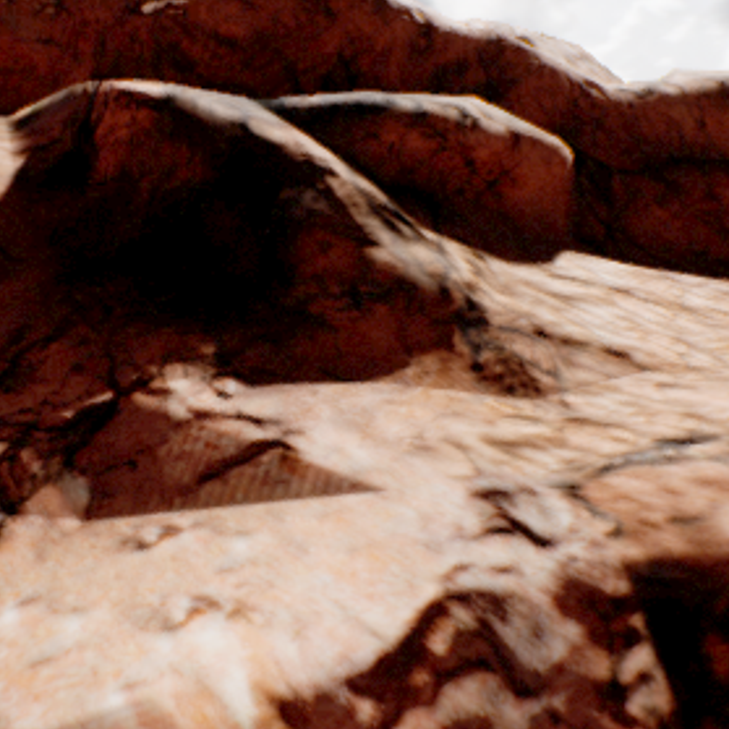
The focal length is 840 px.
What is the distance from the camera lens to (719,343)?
1594cm

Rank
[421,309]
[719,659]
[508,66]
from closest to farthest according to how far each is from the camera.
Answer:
[719,659]
[421,309]
[508,66]

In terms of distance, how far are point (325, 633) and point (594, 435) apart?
545 centimetres

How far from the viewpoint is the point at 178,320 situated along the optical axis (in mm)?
13663

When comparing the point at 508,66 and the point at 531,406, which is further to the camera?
the point at 508,66

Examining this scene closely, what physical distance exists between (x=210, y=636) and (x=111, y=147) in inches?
423

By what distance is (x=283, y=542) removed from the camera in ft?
32.5

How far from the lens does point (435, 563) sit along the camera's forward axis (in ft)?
31.3

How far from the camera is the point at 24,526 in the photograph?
10640 millimetres

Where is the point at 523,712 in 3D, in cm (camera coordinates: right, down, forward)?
(134, 310, 832)

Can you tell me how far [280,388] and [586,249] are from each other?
10.1 m

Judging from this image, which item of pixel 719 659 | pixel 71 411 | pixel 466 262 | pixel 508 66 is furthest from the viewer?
pixel 508 66

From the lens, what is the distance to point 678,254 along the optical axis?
2103cm

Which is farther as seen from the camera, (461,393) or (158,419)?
(461,393)

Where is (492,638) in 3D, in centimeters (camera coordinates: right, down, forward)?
(113, 258, 864)

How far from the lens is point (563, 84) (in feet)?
73.2

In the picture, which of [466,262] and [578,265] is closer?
[466,262]

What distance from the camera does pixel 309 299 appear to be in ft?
47.4

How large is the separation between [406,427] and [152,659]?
5415 mm

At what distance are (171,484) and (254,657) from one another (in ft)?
12.8

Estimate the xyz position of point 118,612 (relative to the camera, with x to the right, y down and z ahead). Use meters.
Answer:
(-2.65, 2.65, 8.86)

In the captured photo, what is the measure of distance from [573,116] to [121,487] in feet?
52.4

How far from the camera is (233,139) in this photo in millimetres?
15644
